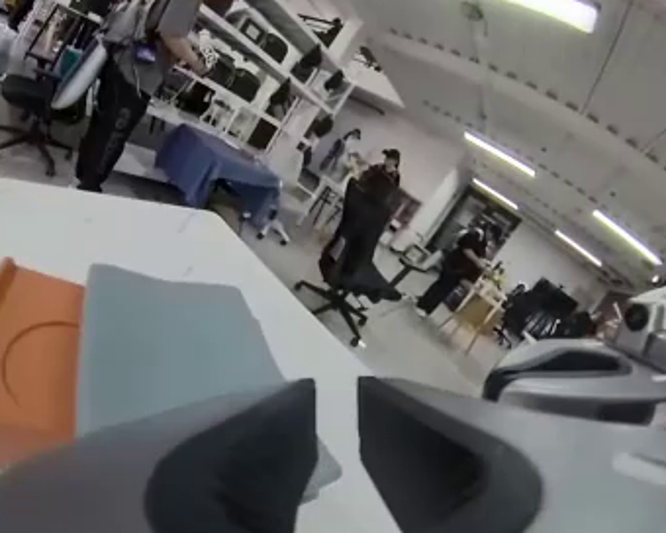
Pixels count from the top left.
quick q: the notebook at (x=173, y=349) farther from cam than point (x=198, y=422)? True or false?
true
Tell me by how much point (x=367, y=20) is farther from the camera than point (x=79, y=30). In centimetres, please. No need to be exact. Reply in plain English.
With point (x=79, y=30) set to zero depth, point (x=367, y=20) sits at 123 centimetres.
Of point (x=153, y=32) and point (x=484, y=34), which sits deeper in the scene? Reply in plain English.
Between point (x=484, y=34) and point (x=153, y=32), the one that lies farther from the camera is point (x=484, y=34).
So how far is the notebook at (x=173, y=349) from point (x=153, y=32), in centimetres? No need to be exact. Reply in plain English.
In the real scene, the notebook at (x=173, y=349) and point (x=153, y=32) are separated by 159 centimetres, point to point.
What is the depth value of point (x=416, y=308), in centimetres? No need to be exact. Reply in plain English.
Along the camera's viewing axis, point (x=416, y=308) is 383 centimetres out.
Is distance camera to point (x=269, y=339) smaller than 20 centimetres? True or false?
false
